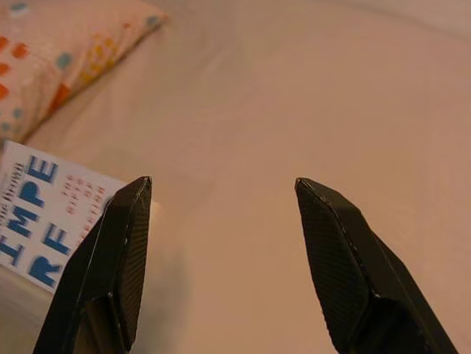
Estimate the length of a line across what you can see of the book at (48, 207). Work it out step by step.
Physical span ~ 14.2 cm
Edges: (22, 276), (66, 161)
Apparent span = sqrt((66 - 22)**2 + (276 - 161)**2) = 123 px
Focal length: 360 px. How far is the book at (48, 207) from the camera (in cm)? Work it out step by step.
Depth = focal length * physical span / apparent span = 360 * 14.2 / 123 = 41.6 cm
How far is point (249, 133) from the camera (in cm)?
54.4
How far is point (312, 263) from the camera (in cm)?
10.1
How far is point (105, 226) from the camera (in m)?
0.085
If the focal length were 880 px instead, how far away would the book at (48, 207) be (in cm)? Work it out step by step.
Depth = focal length * physical span / apparent span = 880 * 14.2 / 123 = 101.6 cm
